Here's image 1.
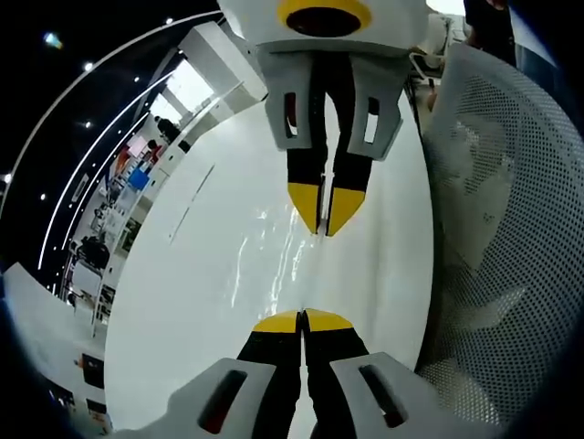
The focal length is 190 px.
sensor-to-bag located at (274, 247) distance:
265 mm
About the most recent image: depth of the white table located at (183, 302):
301 mm
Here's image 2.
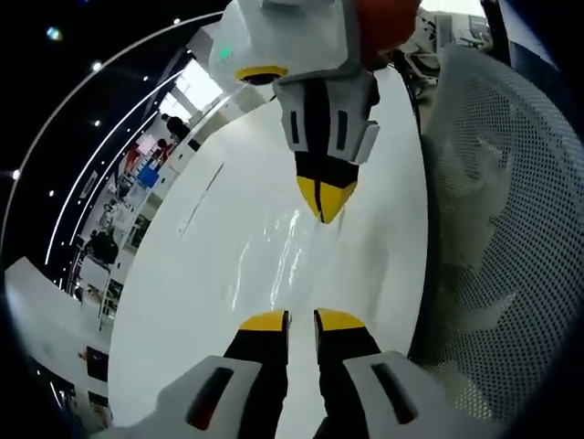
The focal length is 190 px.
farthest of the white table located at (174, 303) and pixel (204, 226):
Pixel (204, 226)
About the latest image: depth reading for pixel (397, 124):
288 mm
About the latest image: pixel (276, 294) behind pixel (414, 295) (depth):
83 mm
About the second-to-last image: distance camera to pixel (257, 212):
324 mm
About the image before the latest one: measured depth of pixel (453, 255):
145 mm
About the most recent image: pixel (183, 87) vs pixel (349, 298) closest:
Pixel (349, 298)
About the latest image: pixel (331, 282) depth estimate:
210 mm
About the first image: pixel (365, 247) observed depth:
201 mm
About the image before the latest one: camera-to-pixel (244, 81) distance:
3025 mm
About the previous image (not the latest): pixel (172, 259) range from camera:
403 mm
